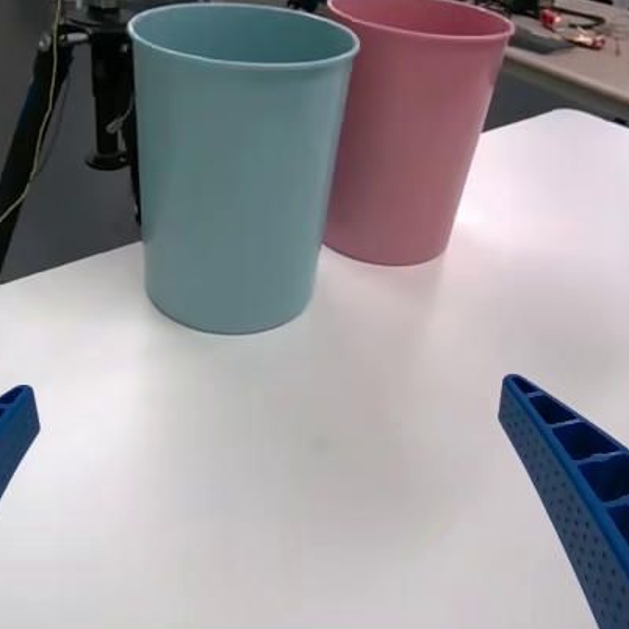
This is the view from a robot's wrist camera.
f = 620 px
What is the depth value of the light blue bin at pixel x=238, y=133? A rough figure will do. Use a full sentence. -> From where the picture was taken, the light blue bin at pixel x=238, y=133 is about 0.39 meters away.
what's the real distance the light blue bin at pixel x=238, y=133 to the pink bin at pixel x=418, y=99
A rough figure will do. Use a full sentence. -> The segment joining the light blue bin at pixel x=238, y=133 and the pink bin at pixel x=418, y=99 has a length of 0.18 meters.
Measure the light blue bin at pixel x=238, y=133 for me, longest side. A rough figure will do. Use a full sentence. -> Along its longest axis, the light blue bin at pixel x=238, y=133 measures 0.27 meters.
